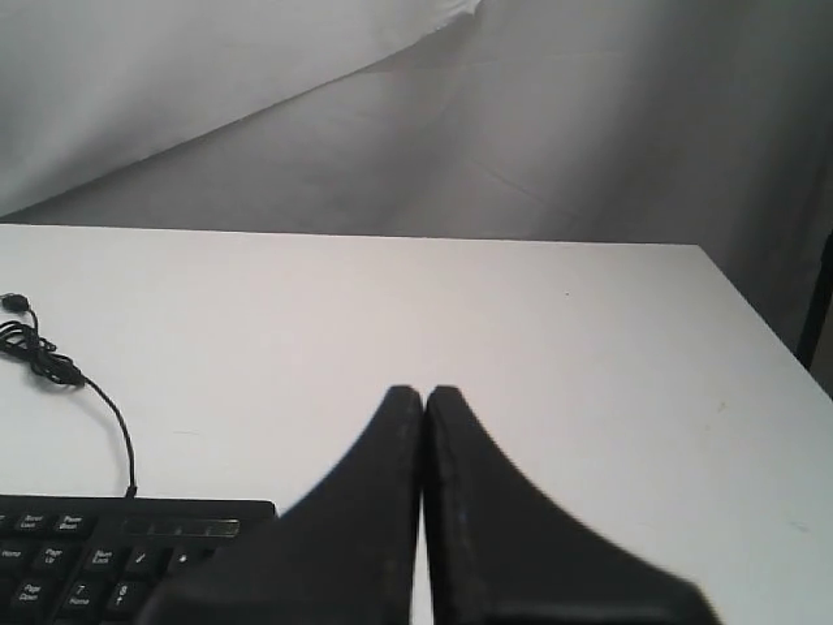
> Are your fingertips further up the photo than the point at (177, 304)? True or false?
false
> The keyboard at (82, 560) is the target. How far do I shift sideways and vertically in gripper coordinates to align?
15.6 centimetres to the left, 15.3 centimetres down
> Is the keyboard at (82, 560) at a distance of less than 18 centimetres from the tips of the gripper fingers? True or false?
false
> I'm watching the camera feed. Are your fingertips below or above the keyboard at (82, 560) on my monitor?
above
